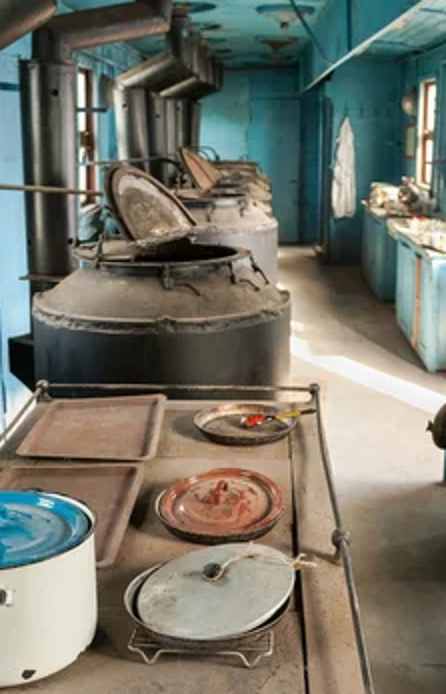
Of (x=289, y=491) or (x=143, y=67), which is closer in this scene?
(x=289, y=491)

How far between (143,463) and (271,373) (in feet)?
5.53

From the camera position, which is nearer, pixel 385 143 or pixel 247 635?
pixel 247 635

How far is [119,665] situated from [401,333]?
28.7 ft

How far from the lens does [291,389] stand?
12.2ft

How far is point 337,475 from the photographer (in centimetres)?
638

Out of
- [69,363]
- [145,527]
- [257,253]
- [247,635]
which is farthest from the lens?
[257,253]

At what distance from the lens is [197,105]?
631 inches

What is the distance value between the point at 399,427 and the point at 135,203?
3.20 meters

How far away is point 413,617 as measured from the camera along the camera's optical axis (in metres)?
4.52

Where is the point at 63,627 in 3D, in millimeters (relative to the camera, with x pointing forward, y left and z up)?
(1856, 313, -547)

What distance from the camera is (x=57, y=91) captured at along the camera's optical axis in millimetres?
5936

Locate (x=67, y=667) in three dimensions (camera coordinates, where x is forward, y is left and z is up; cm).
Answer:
(196, 32, -66)

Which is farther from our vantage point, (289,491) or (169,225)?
(169,225)

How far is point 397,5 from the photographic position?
5232 mm

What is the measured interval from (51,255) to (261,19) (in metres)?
6.02

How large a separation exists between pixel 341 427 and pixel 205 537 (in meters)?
4.90

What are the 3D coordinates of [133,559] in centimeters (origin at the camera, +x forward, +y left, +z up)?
(245, 23, -54)

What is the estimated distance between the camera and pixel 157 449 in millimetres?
3170

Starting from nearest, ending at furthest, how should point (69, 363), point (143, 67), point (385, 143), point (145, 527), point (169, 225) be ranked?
point (145, 527)
point (69, 363)
point (169, 225)
point (143, 67)
point (385, 143)

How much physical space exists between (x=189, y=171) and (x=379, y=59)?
5.59m

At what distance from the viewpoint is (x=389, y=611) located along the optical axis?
15.0 ft

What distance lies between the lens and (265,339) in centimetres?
448
